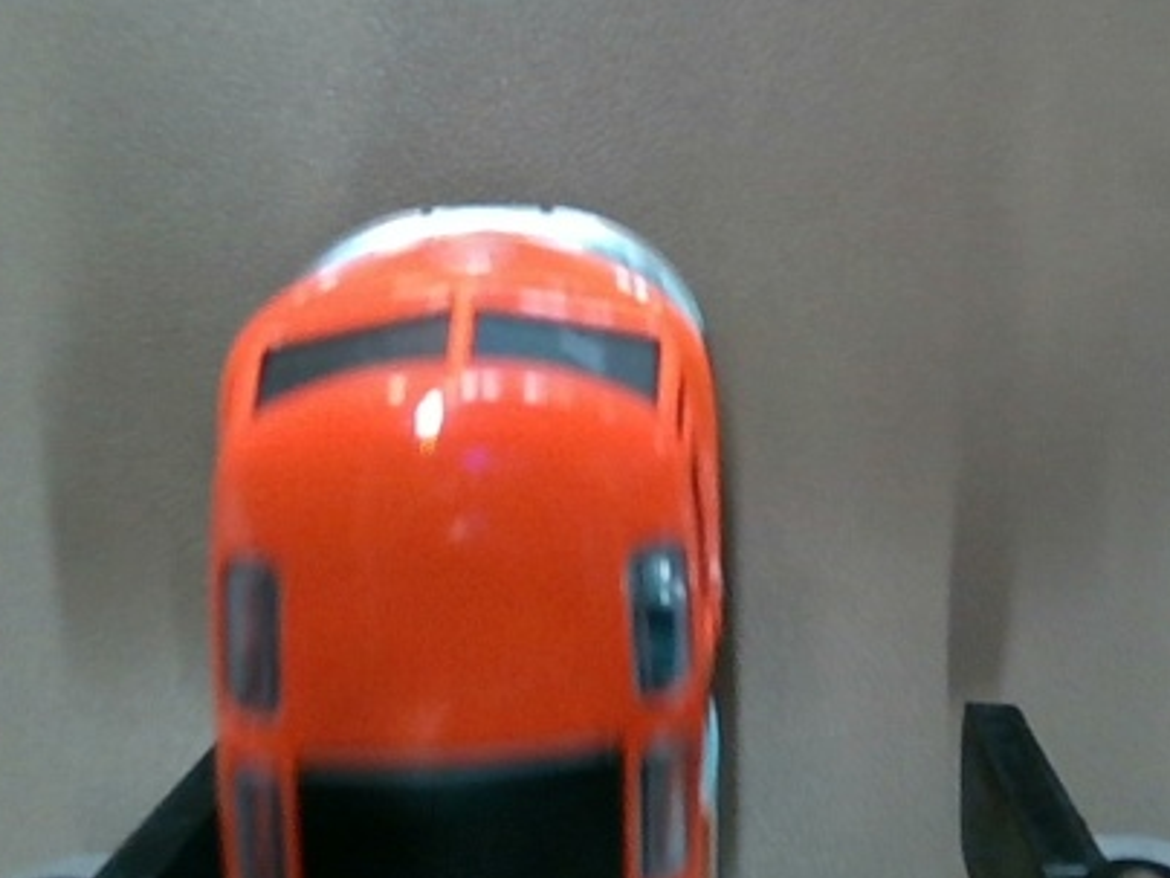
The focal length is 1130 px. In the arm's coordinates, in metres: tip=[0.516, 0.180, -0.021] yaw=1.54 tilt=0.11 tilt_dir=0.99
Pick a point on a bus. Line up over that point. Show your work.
Bus: pixel (470, 589)
Spot straight below the gripper: (636, 732)
Error right in the image ≈ -0.016 m
Error up in the image ≈ 0.043 m
Image right, in the arm's axes = (cos(yaw), sin(yaw)) = (cos(1.54), sin(1.54)) = (0.031, 1.000)
Image up, in the arm's axes = (-sin(yaw), cos(yaw)) = (-1.000, 0.031)
Move = error right × image right + error up × image up = -0.016 × (0.031, 1.000) + 0.043 × (-1.000, 0.031) = (-0.043, -0.015) m
New position = tip + move = (0.516, 0.180) + (-0.043, -0.015) = (0.473, 0.165) m
Distance to move = √((-0.043)² + (-0.015)²) = 0.046 m
Lined up already (within 0.02 m)? 0.046 ≥ 0.02, so no
